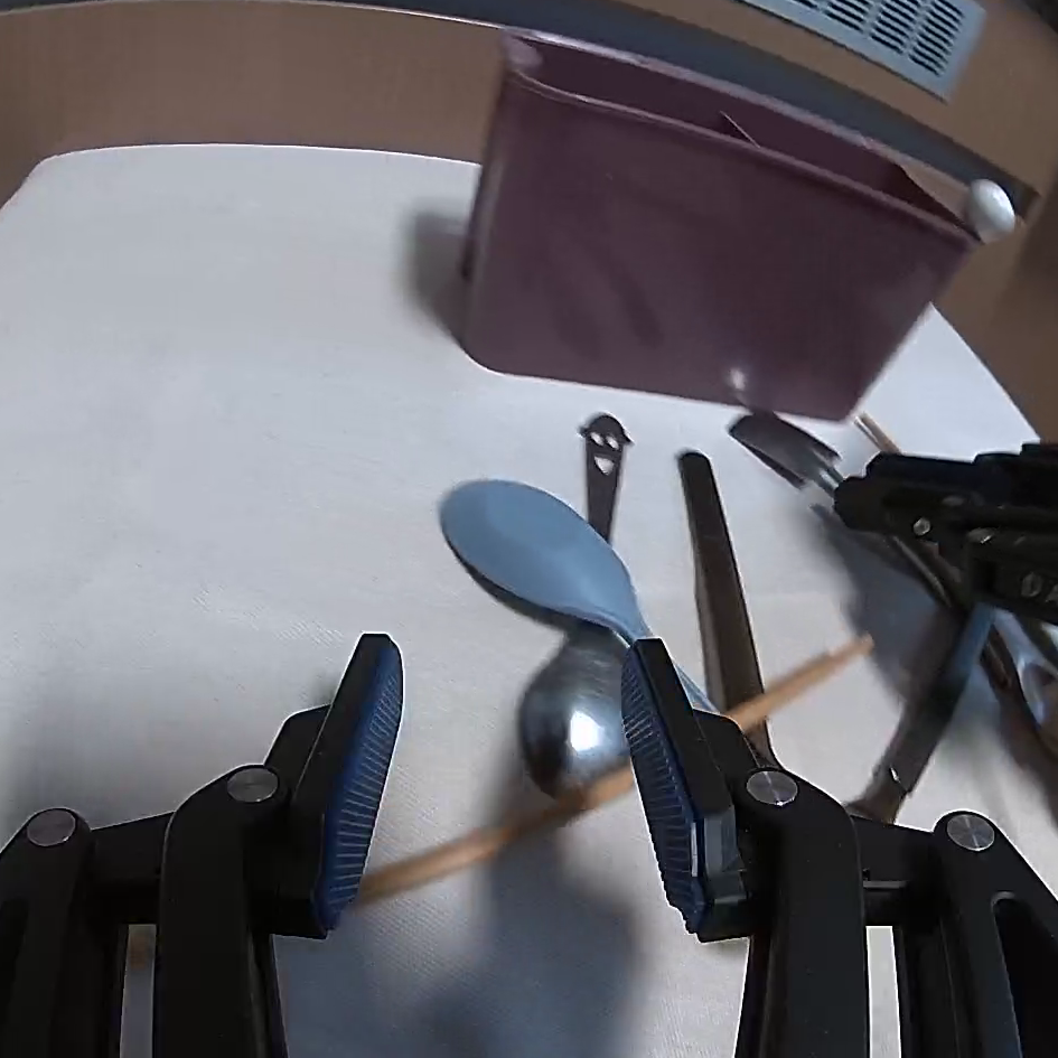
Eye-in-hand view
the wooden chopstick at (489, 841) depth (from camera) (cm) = 13.2
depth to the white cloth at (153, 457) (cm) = 18.0
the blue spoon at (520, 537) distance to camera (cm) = 17.9
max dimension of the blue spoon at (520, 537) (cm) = 6.3
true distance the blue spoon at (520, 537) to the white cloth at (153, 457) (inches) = 4.2
